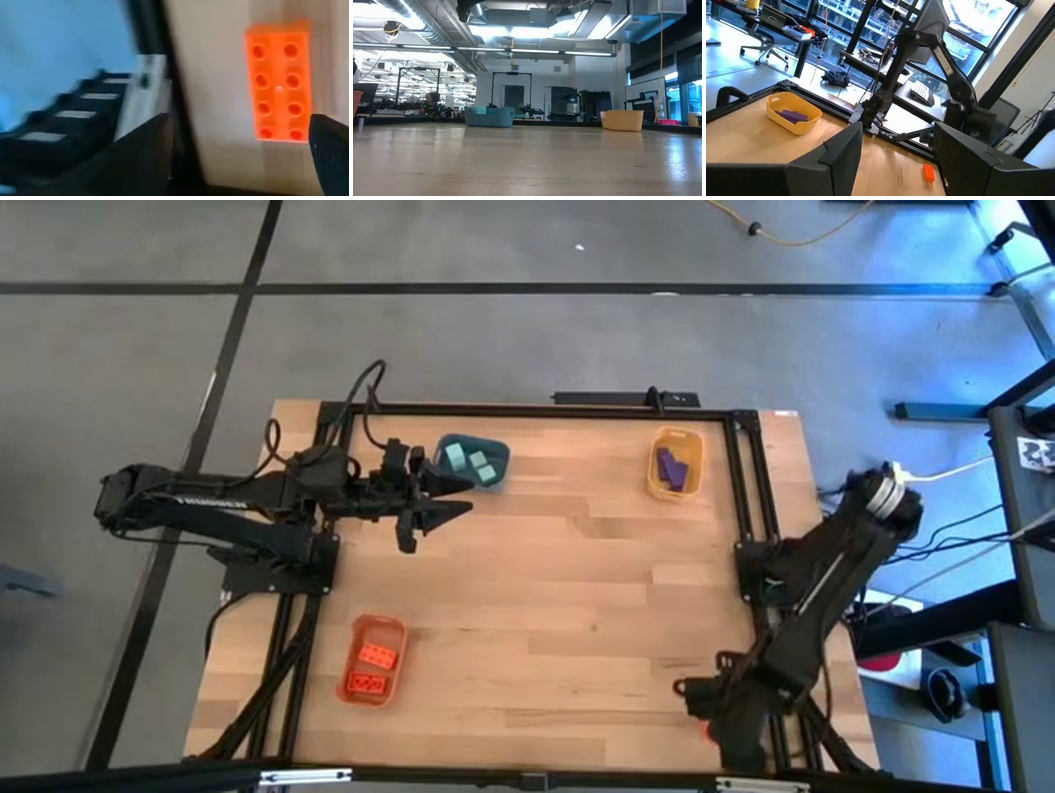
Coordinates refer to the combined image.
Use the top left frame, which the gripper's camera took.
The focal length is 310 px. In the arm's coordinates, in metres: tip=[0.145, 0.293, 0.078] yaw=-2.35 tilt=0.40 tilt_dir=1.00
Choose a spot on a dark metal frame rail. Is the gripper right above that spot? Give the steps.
Dark metal frame rail: at (152, 43)
Where the gripper would land: (281, 59)
Error right in the image ~ -0.090 m
Error up in the image ~ -0.010 m (measured in the arm's xy plane; from this camera angle, the point appears above the landing spot)
Image right, in the arm's axes = (cos(yaw), sin(yaw)) = (cos(-2.35), sin(-2.35)) = (-0.703, -0.711)
Image up, in the arm's axes = (-sin(yaw), cos(yaw)) = (0.711, -0.703)
Move = error right * image right + error up * image up = -0.090 * (-0.703, -0.711) + (-0.010) * (0.711, -0.703) = (0.056, 0.071) m
New position = tip + move = (0.145, 0.293) + (0.056, 0.071) = (0.201, 0.364) m
Distance to move = sqrt(0.056**2 + 0.071**2) = 0.090 m
Lined up (within 0.02 m)? 0.090 >= 0.02, so no
